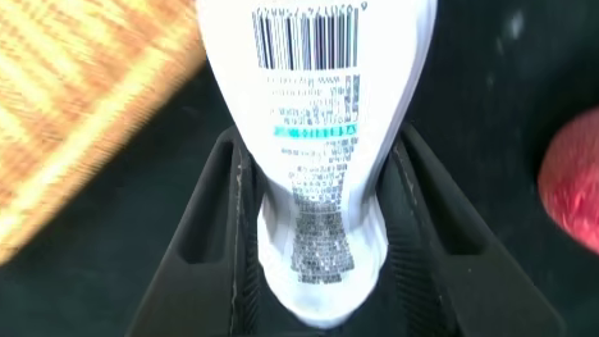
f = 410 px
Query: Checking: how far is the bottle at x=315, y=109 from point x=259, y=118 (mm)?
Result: 13 millimetres
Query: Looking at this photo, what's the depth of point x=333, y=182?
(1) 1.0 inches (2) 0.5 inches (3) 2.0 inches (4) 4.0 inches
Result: (4)
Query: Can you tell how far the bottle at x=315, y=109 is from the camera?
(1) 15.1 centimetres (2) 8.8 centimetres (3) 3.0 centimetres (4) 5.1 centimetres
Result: (2)
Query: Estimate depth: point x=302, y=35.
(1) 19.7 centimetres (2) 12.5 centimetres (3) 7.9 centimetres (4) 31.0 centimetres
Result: (3)
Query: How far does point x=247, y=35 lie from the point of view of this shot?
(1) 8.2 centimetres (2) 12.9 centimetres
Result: (1)
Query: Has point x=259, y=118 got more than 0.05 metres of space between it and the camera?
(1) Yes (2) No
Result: (1)
